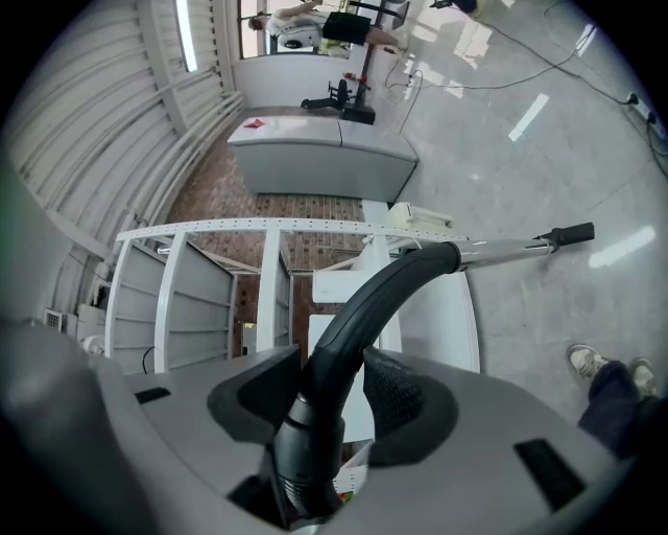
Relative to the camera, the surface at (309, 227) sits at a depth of 58.5 centimeters.
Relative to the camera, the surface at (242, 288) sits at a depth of 109.4 centimeters.
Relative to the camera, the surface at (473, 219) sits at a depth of 67.6 centimeters.
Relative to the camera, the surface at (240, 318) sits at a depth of 102.3 centimeters.
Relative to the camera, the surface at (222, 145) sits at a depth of 167.7 centimeters.
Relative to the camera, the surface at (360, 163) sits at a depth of 111.8 centimeters.
